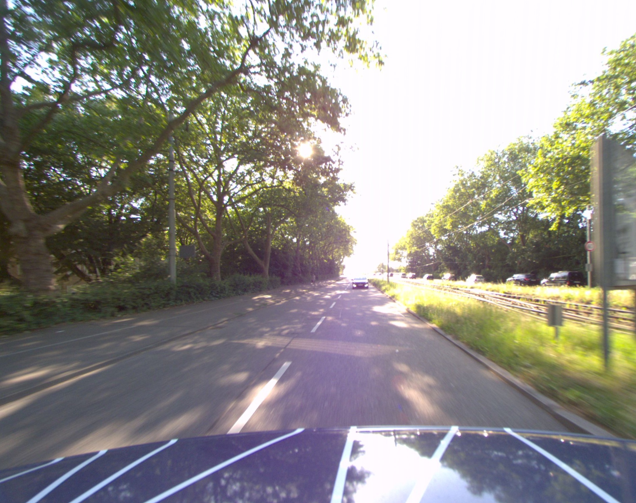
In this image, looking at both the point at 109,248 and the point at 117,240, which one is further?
the point at 109,248

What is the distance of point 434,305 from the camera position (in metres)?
10.3

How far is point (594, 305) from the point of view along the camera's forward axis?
40.2 ft

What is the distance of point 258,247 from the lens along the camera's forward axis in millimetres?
38185

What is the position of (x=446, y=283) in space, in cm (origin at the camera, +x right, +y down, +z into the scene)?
(1543, 380, 3382)

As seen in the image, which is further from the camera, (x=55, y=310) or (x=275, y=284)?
(x=275, y=284)

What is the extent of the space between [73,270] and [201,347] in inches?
1146

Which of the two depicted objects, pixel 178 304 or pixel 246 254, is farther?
pixel 246 254

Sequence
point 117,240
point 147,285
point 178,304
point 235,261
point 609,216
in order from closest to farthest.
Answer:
point 609,216
point 147,285
point 178,304
point 117,240
point 235,261

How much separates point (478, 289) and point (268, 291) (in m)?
19.7

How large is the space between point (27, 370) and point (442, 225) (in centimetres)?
5456

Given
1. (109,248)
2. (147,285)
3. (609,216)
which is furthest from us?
(109,248)

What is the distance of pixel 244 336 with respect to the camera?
894cm

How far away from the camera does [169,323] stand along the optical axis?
11697mm

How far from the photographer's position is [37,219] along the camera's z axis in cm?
1077

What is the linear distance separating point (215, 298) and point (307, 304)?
655cm

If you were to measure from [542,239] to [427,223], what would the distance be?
103 ft

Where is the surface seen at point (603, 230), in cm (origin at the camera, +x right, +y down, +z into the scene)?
(350, -26, 328)

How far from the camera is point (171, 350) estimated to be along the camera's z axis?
782cm

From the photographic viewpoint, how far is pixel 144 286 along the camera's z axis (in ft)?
49.5

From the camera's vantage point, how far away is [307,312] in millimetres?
13730

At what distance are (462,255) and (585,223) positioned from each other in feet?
97.6

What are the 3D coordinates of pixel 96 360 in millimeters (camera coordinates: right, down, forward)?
(-4635, 2342, 6810)
